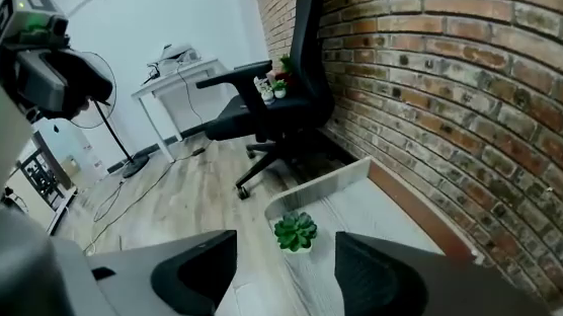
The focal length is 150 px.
How much is the width of the succulent in centimetres? Tell me briefly.
I'd say 7.0 centimeters.

Need the farther of the succulent and the white desk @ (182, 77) from the camera. Tell me briefly.
The white desk is the more distant one.

